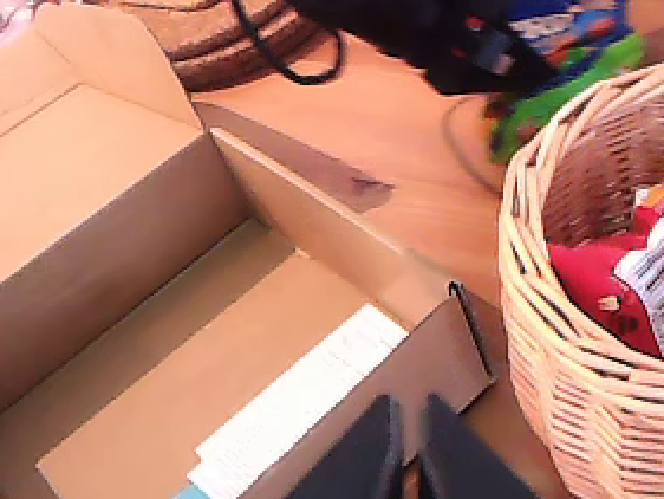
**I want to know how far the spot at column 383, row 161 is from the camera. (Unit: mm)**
That's 605 mm.

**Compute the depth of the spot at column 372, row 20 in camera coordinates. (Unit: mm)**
Roughly 488 mm.

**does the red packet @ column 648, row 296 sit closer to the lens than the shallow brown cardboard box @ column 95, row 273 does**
yes

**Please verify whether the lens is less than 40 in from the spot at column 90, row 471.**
yes

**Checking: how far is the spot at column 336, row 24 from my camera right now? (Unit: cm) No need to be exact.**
Estimated at 50 cm.

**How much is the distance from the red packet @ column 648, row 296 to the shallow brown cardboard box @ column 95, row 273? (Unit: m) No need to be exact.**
~0.30 m

